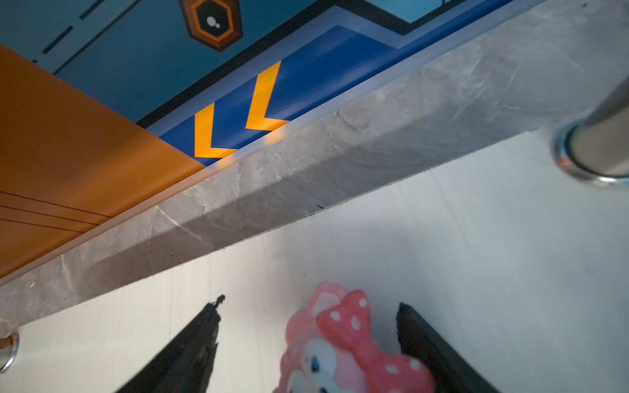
**Question:** What depth would a depth sensor at the camera report for the surface at (249, 58)?
**Answer:** 20.8 cm

**Question:** Where along the depth axis is the surface at (336, 162), counting from the camera?
**Answer:** 21.6 cm

**Question:** I'd like the distance from the camera to the surface at (53, 174).
**Answer:** 26.6 cm

**Question:** Depth to the surface at (315, 286), please.
**Answer:** 12.1 cm

**Question:** Who is nearer to the camera, the surface at (423, 371) or the surface at (354, 22)?
**Answer:** the surface at (423, 371)

